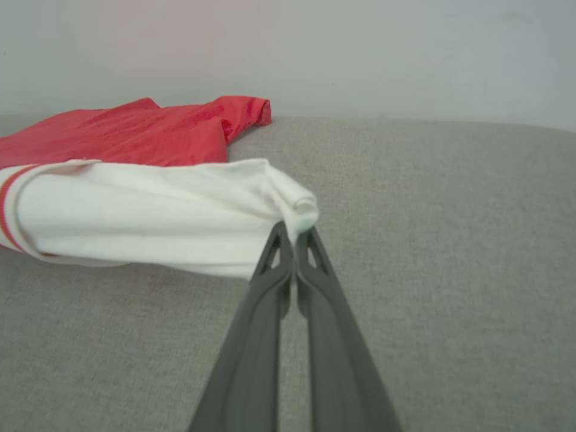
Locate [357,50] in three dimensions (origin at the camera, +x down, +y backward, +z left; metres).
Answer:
(-0.246, -0.426, -0.103)

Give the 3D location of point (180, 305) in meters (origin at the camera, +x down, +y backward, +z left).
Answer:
(0.059, -0.194, 0.071)

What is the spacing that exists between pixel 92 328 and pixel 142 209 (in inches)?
4.89

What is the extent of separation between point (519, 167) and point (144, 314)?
1.115 ft

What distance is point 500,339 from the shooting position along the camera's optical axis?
0.169 meters

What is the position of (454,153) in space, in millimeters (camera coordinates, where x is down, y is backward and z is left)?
(-62, -285, -164)

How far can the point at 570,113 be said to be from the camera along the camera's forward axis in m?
0.438

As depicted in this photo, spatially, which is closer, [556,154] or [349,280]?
[349,280]

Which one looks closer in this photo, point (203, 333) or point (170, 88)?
point (203, 333)

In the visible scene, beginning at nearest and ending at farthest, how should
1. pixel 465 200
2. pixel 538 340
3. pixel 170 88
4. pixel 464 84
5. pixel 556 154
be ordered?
pixel 538 340
pixel 465 200
pixel 556 154
pixel 464 84
pixel 170 88

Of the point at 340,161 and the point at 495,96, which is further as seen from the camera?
the point at 495,96

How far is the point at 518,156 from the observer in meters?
0.279

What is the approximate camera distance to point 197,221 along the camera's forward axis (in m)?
0.116

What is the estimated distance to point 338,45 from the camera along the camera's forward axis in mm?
425

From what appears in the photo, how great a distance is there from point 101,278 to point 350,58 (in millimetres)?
429

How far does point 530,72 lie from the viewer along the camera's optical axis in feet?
1.338

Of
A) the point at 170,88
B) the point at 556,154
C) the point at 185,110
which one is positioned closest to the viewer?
the point at 556,154

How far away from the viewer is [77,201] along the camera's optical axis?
0.121 meters

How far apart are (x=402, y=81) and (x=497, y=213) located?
302mm

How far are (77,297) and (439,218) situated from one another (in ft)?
0.902

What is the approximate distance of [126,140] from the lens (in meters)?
0.322

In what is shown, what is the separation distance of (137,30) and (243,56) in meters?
0.176

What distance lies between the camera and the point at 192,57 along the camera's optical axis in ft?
1.554
